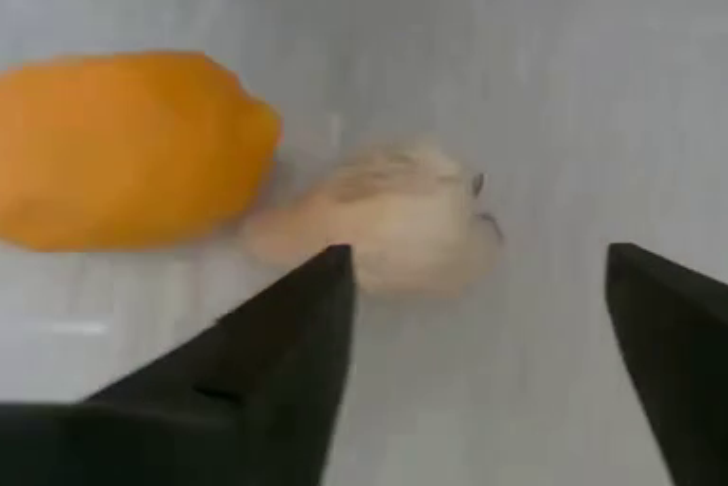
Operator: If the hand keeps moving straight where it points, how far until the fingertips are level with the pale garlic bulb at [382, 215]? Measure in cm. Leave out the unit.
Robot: 3.0
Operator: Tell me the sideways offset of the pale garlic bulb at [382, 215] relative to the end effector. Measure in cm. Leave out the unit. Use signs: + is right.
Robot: -1.9
